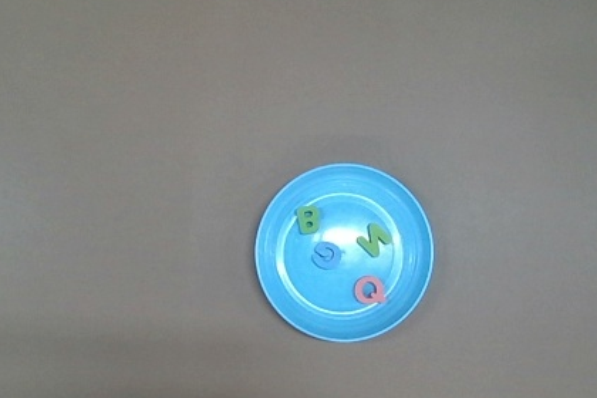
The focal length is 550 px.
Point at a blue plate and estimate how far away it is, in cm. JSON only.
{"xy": [343, 235], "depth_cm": 62.7}
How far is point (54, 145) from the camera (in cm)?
63.3
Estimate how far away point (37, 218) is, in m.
0.634
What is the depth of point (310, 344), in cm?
63.3
